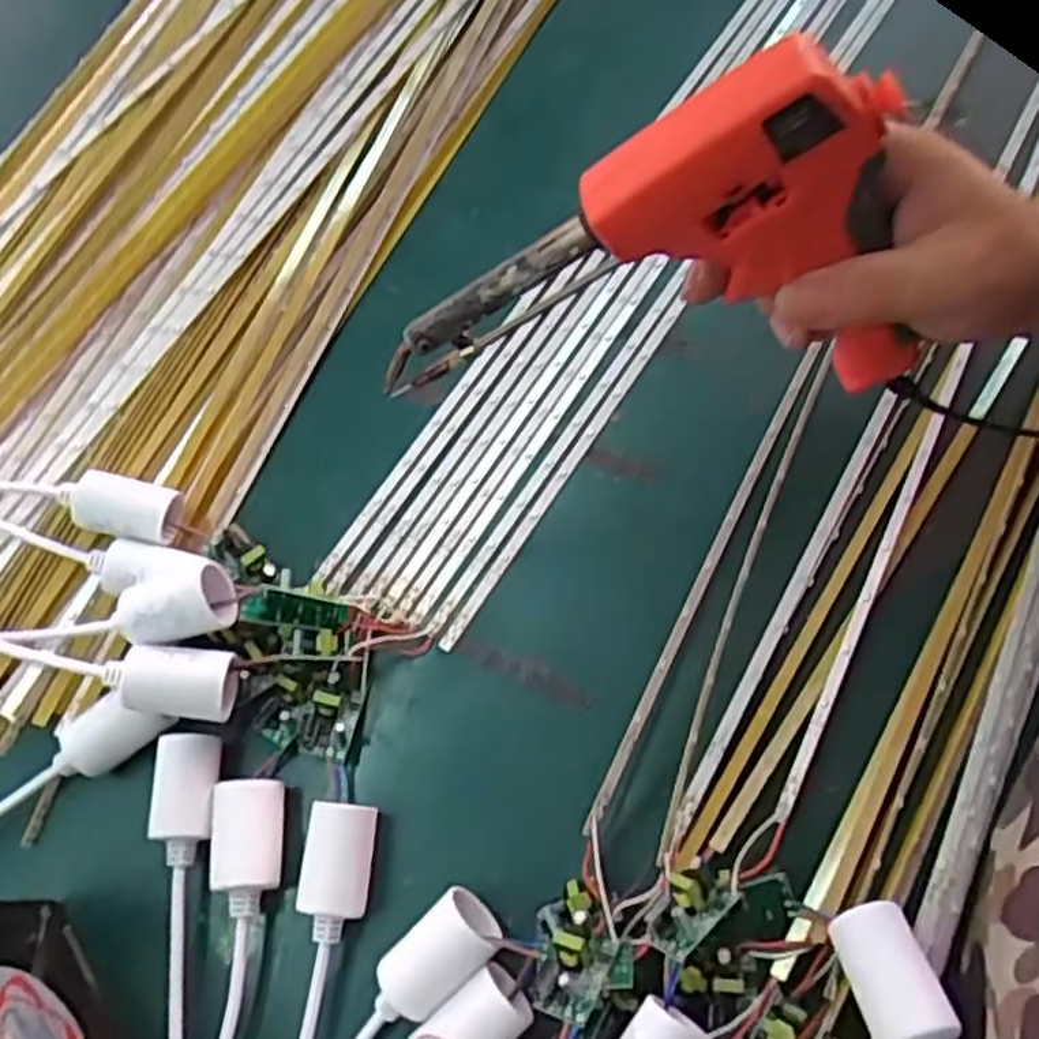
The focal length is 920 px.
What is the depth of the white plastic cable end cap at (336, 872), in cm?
38.2
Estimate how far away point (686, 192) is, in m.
0.299
